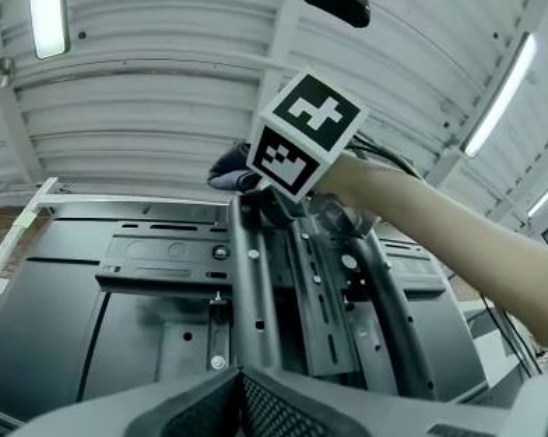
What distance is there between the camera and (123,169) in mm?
1688

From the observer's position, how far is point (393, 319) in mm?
264

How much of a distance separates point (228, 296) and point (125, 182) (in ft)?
6.841

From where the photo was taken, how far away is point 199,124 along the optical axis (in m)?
1.590

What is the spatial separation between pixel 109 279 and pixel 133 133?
176.6cm

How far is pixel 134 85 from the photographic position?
4.197 feet

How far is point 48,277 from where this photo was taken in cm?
26.6

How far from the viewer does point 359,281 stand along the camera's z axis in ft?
1.137

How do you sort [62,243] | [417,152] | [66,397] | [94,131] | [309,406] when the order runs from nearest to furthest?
1. [309,406]
2. [66,397]
3. [62,243]
4. [94,131]
5. [417,152]

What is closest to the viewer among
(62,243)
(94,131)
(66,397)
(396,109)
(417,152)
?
(66,397)

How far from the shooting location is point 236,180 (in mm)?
281

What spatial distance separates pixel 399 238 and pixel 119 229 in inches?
23.30

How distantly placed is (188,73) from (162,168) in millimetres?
840

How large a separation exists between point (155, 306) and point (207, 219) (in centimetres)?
25.4

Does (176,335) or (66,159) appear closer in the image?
(176,335)

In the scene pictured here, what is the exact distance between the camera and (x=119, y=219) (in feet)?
1.426

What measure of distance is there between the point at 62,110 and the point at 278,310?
2.212 meters

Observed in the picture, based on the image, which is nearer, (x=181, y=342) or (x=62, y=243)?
(x=181, y=342)

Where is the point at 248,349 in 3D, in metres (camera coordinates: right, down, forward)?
(-0.022, 0.128, 0.179)

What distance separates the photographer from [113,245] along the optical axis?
27.6cm

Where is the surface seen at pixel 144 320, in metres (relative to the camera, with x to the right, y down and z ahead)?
(-0.206, 0.160, 0.271)

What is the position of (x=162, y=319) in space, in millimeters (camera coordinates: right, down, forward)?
(-177, 158, 281)
